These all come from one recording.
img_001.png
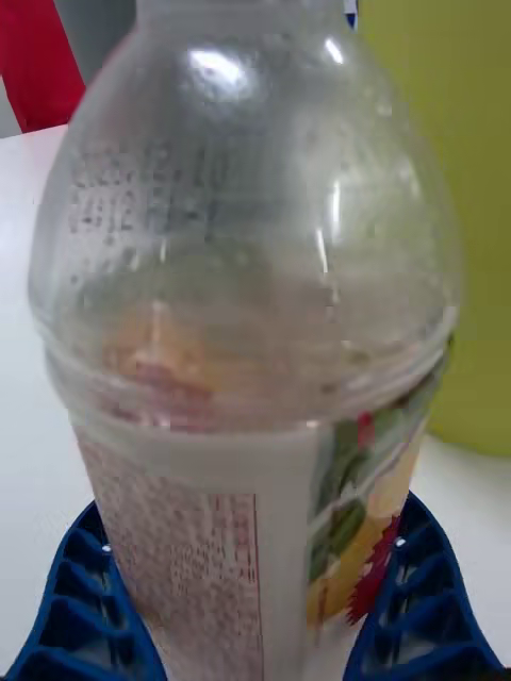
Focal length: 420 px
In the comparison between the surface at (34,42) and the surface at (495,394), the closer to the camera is the surface at (495,394).
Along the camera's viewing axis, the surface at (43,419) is 24.0 centimetres out.
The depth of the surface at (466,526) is 18.1 centimetres.
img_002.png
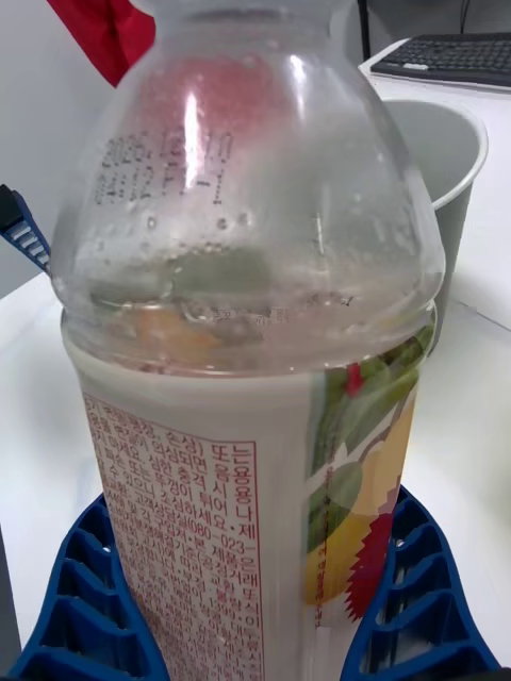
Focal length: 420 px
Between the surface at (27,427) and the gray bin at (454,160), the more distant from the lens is the surface at (27,427).
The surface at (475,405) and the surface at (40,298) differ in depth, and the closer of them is the surface at (475,405).
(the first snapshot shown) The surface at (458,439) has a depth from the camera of 20.8 centimetres.
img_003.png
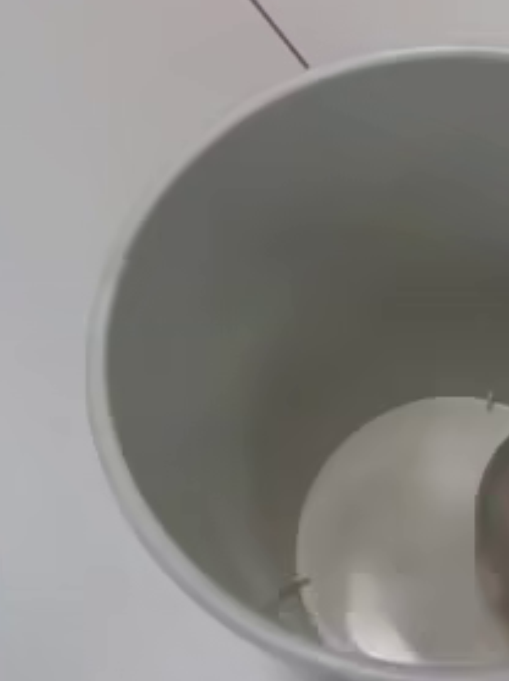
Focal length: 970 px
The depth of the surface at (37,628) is 48.4 centimetres.
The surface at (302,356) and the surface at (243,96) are 26.9 centimetres apart.
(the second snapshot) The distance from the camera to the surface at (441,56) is 85.4 centimetres.
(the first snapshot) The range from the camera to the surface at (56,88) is 86.1 centimetres.
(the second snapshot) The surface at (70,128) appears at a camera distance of 134.4 centimetres.
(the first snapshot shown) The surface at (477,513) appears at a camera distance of 18.5 centimetres.
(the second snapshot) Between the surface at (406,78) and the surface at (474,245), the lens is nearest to the surface at (474,245).
